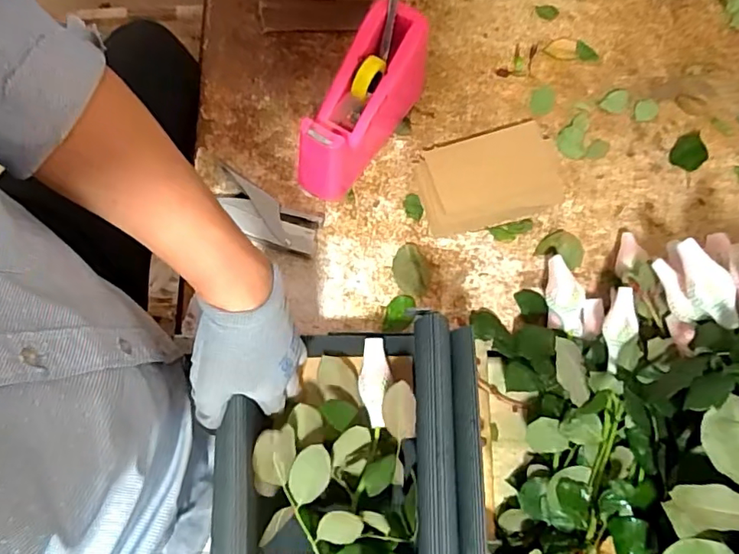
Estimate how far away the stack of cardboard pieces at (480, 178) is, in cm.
62.7
